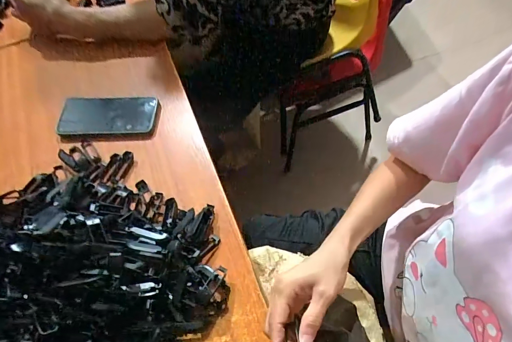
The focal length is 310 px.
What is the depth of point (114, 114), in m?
0.535
